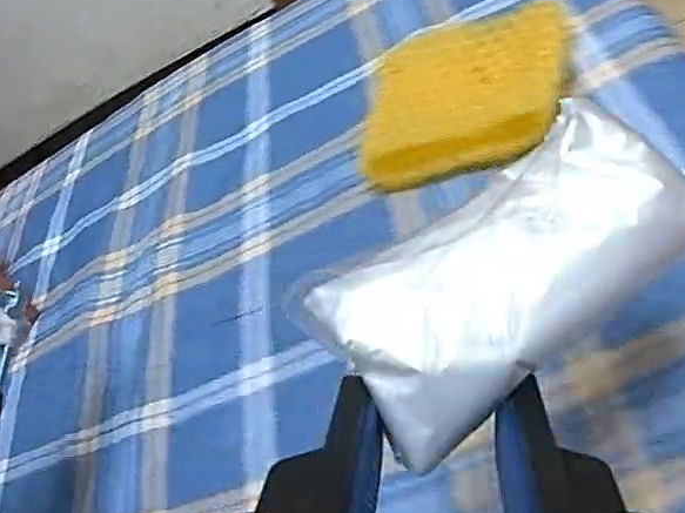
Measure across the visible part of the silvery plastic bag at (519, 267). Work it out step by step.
True size: about 6.1 cm
Endpoints: (366, 381), (665, 159)
Size in pixels = sqrt((665 - 366)^2 + (381 - 159)^2) = 372 px
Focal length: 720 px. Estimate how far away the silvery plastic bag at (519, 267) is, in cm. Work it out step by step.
Distance = focal length * true size / size in pixels = 720 * 6.1 / 372 = 11.8 cm
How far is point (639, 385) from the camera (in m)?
0.176
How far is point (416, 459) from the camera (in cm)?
11.0
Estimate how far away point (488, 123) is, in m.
0.244
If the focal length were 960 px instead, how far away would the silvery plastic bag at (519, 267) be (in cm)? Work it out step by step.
Distance = focal length * true size / size in pixels = 960 * 6.1 / 372 = 15.7 cm
